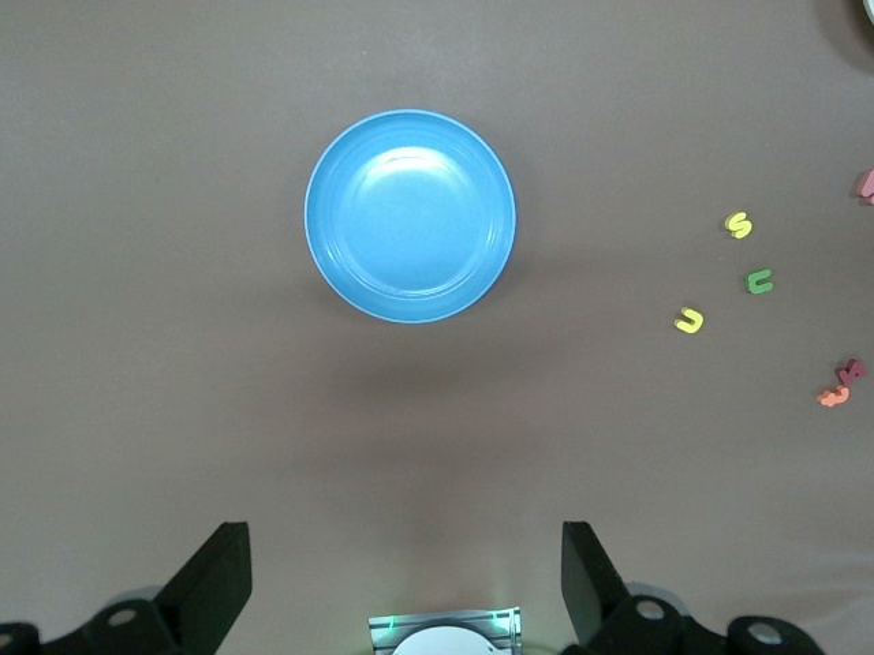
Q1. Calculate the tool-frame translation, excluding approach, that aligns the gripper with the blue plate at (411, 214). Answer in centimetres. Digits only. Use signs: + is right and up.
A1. (-1.9, 14.6)

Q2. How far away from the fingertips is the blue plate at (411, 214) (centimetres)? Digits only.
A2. 39.0

